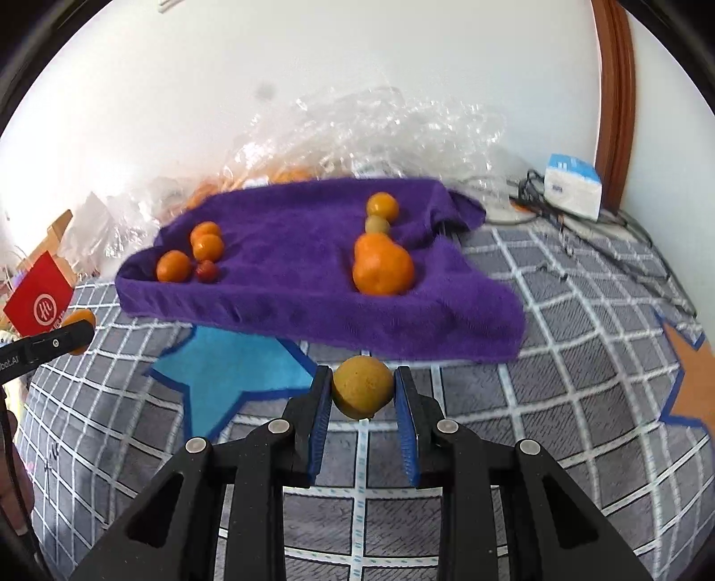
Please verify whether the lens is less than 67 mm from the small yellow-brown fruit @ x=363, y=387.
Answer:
no
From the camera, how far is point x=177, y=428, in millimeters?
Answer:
141 mm from the camera.
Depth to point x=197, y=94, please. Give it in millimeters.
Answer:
It's about 336 mm away.
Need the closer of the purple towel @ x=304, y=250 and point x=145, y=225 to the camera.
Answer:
The purple towel @ x=304, y=250, by the look of it.
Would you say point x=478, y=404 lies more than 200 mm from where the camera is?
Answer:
no
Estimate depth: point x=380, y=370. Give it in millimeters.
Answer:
Close to 110 mm.
